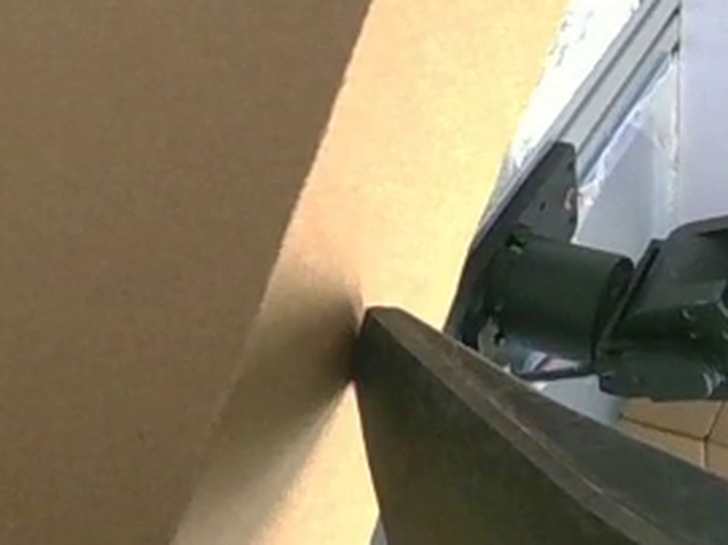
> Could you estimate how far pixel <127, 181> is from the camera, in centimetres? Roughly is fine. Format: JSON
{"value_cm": 14}
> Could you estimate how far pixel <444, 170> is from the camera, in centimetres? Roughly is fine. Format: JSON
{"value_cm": 16}
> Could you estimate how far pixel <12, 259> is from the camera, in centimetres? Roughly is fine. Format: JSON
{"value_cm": 14}
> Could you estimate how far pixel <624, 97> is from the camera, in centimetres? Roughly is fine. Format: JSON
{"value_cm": 83}
